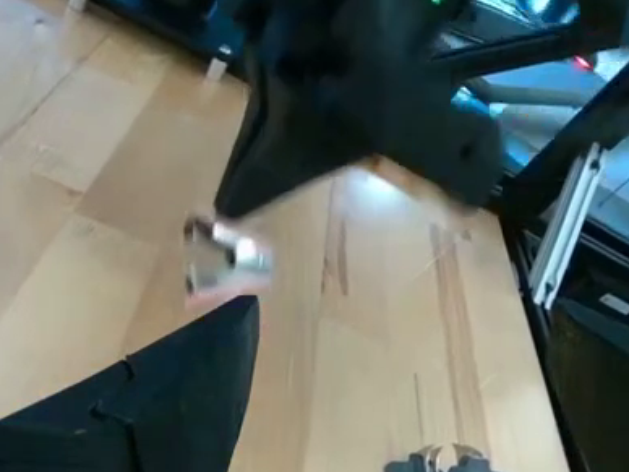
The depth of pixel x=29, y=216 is 25.7 cm.
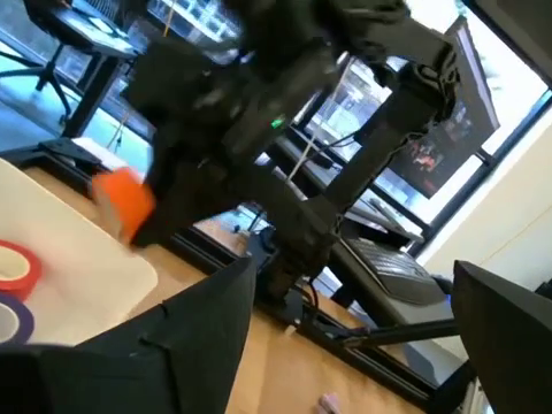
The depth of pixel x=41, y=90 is 275.2 cm.
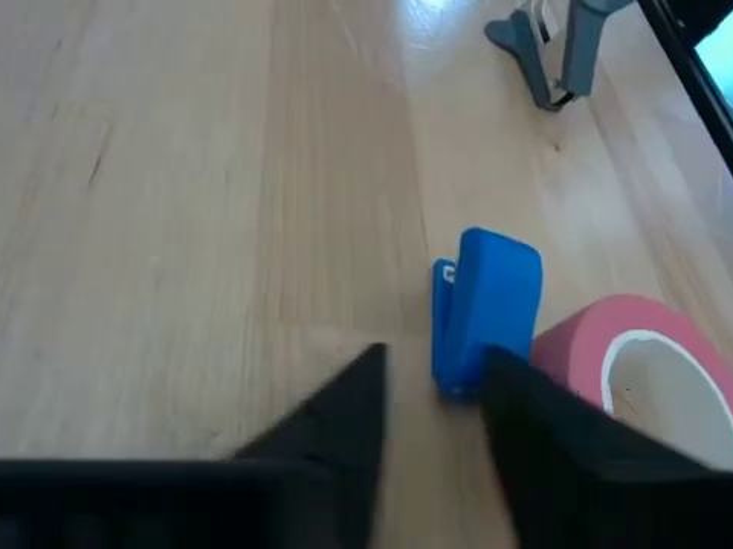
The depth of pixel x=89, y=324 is 9.4 cm.
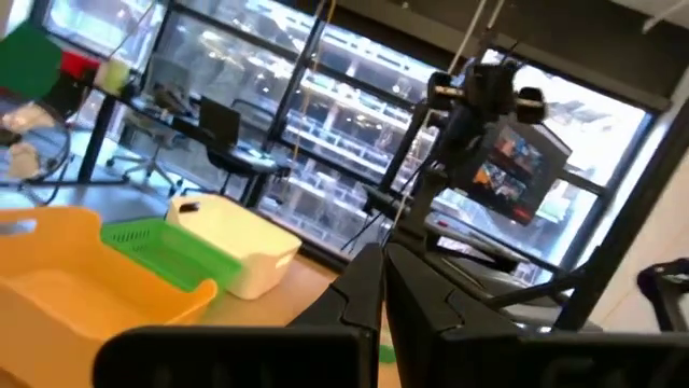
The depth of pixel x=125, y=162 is 322.7 cm.
